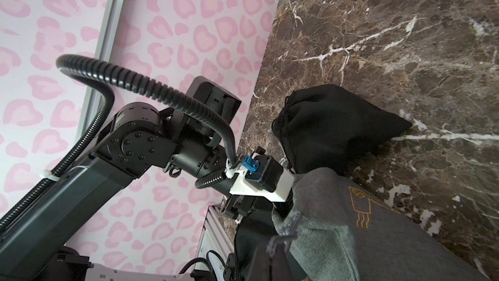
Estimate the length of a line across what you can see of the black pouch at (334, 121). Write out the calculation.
True span ≈ 13.7 cm
Edge pixels: (311, 87), (359, 156)
Apparent span = √((359 - 311)² + (156 - 87)²) = 84 px
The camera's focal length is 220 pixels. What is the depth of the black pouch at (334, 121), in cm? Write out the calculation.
Depth = focal length × true span / apparent span = 220 × 13.7 / 84 = 35.9 cm
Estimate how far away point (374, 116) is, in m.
0.314
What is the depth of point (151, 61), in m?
0.600
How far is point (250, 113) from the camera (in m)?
0.679
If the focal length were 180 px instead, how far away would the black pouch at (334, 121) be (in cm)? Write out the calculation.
Depth = focal length × true span / apparent span = 180 × 13.7 / 84 = 29.4 cm
